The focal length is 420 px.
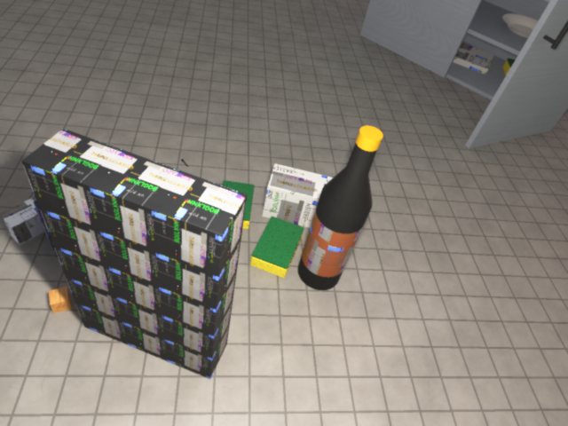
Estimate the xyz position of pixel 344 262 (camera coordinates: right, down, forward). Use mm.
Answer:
(97, 79, 673)

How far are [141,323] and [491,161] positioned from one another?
92.1 centimetres

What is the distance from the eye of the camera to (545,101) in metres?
1.079

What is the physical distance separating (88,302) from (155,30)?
971 millimetres

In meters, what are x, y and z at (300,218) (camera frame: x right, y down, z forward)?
(0.031, 0.011, 0.796)

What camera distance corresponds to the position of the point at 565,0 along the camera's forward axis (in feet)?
2.716

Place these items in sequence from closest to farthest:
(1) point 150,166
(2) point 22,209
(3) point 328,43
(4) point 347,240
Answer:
1. (1) point 150,166
2. (4) point 347,240
3. (2) point 22,209
4. (3) point 328,43

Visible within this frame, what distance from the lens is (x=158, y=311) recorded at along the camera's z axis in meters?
0.496

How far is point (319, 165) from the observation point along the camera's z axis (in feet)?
3.094

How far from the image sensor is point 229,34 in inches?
51.57

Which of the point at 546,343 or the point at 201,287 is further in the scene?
the point at 546,343

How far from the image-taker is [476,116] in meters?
1.205

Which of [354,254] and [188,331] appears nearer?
[188,331]

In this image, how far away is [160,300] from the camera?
47.7 centimetres

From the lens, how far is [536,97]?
41.10 inches

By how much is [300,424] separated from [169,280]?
0.933ft

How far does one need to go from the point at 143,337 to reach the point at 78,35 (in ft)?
3.166
